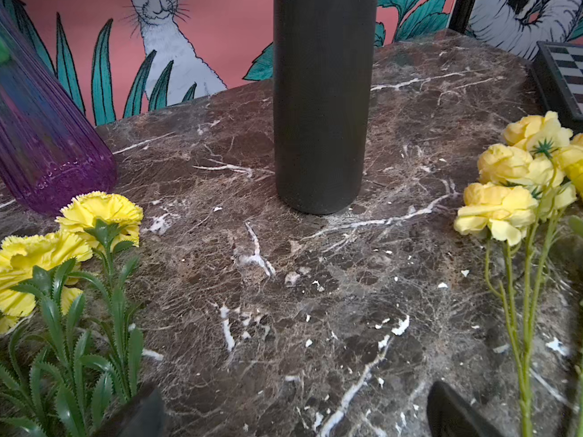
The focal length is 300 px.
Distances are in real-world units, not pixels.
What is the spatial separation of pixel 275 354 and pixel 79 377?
0.136 m

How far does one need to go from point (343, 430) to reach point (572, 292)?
23.8cm

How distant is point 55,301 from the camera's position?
0.770ft

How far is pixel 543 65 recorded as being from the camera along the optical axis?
48.9cm

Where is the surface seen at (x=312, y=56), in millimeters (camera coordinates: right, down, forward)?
(15, -113, 227)

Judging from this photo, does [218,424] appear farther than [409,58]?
No

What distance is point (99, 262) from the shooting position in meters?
0.298

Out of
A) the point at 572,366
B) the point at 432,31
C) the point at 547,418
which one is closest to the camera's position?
the point at 547,418

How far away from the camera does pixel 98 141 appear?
1.124 ft

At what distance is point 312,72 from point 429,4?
648mm

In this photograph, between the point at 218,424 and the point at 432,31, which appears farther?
the point at 432,31

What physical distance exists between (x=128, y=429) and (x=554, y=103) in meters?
0.587

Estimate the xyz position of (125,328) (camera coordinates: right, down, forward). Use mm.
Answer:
(-136, 85, 245)

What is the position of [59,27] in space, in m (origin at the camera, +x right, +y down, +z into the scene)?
(-0.311, -0.239, 0.411)

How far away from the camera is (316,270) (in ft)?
0.942

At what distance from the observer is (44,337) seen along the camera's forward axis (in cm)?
22.1

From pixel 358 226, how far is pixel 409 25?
1.956ft

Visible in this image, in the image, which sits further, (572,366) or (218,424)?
(572,366)

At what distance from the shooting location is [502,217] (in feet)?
0.877

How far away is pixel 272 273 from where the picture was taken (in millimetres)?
286

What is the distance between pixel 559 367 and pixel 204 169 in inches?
15.54

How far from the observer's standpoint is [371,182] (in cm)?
36.7

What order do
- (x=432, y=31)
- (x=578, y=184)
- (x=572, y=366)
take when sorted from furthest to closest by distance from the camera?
(x=432, y=31), (x=578, y=184), (x=572, y=366)
